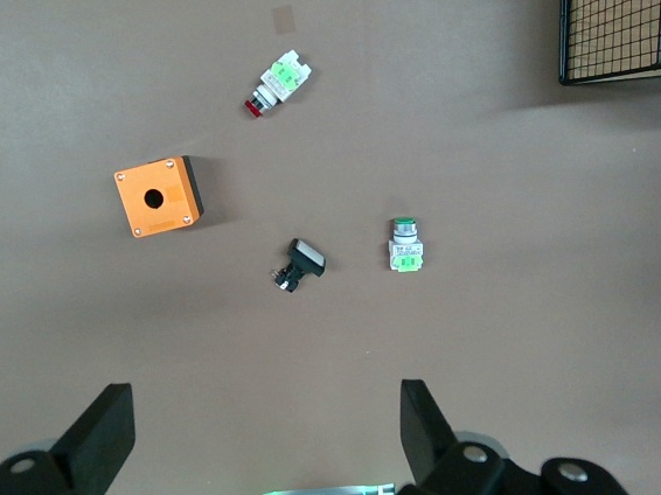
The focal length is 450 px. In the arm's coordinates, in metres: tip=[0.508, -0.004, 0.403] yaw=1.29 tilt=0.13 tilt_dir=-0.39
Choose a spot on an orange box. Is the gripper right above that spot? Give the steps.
Orange box: pixel (159, 192)
Spot straight below the gripper: (295, 198)
Offset right in the image ~ -0.152 m
Offset up in the image ~ 0.020 m
Image right, in the arm's axes = (cos(yaw), sin(yaw)) = (cos(1.29), sin(1.29)) = (0.277, 0.961)
Image up, in the arm's axes = (-sin(yaw), cos(yaw)) = (-0.961, 0.277)
Move = offset right * image right + offset up * image up = -0.152 * (0.277, 0.961) + 0.020 * (-0.961, 0.277) = (-0.061, -0.141) m
New position = tip + move = (0.508, -0.004) + (-0.061, -0.141) = (0.447, -0.145) m
Distance to move = sqrt((-0.061)**2 + (-0.141)**2) = 0.154 m
Lined up (within 0.02 m)? 0.154 >= 0.02, so no
